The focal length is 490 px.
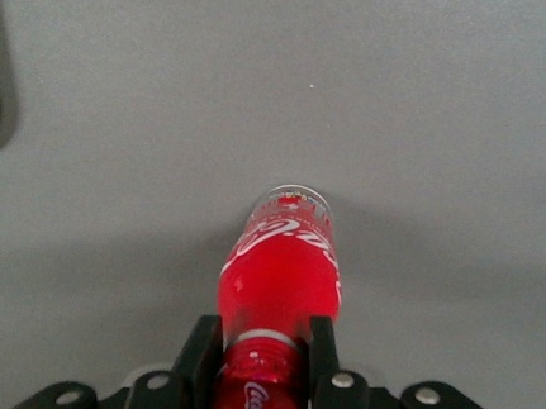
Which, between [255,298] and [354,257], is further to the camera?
[354,257]

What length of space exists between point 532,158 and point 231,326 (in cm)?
22.3

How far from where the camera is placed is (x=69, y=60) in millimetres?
298

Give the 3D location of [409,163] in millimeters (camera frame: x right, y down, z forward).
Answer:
(83, -25, 293)

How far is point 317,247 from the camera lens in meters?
0.197

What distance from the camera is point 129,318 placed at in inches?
13.00

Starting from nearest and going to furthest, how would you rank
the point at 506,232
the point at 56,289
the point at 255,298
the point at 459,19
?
the point at 255,298 → the point at 459,19 → the point at 506,232 → the point at 56,289

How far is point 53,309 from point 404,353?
0.234 metres

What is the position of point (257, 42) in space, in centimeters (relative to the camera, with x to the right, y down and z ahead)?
(-0.9, -9.7, 28.6)

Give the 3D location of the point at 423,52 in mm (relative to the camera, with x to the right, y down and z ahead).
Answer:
(89, -89, 279)

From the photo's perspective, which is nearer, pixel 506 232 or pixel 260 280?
pixel 260 280

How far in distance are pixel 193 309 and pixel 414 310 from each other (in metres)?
0.143

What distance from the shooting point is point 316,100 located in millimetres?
290

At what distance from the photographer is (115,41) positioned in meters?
0.293

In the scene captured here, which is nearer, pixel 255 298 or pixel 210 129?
pixel 255 298

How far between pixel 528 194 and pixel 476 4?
4.63 inches

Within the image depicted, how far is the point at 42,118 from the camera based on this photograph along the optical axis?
30.7 cm

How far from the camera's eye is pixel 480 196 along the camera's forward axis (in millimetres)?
294

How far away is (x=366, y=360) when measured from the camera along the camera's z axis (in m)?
0.321

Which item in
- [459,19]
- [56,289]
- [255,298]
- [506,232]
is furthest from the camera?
[56,289]

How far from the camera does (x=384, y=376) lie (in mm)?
323

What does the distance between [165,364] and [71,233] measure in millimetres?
106

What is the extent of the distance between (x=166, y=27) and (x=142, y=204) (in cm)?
11.1
